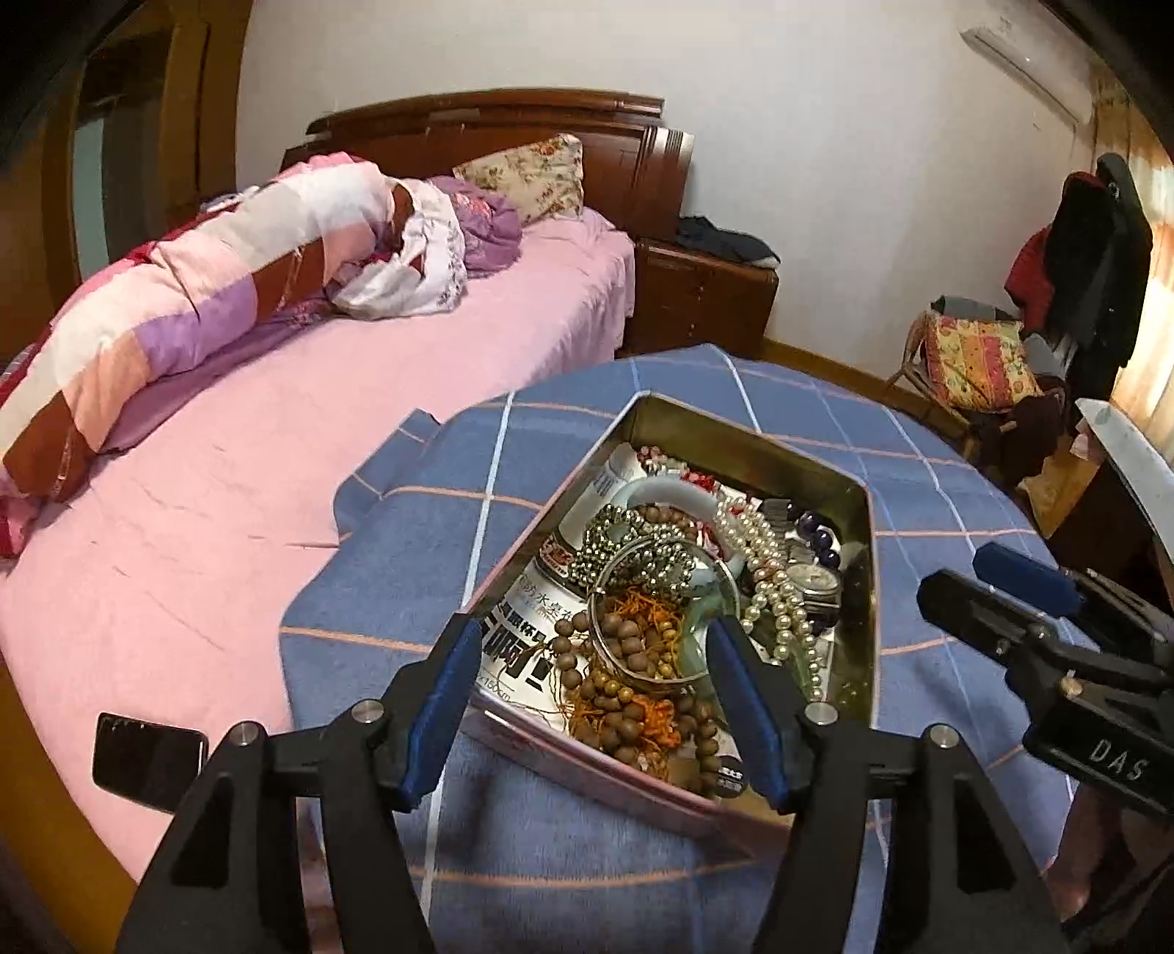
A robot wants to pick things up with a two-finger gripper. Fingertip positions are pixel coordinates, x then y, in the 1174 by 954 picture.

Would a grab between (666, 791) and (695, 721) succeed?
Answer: No

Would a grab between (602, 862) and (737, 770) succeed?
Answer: Yes

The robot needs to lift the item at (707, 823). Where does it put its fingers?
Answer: [[619, 838], [654, 766]]

